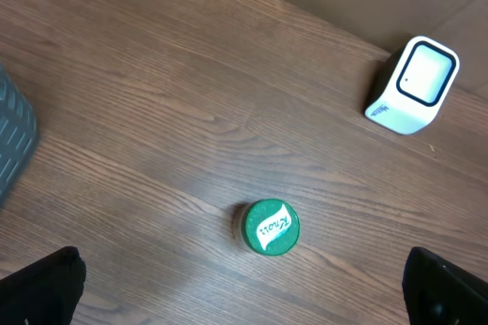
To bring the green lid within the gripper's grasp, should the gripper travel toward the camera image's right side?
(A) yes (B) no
(A) yes
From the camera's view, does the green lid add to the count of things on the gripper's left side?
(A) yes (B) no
(B) no
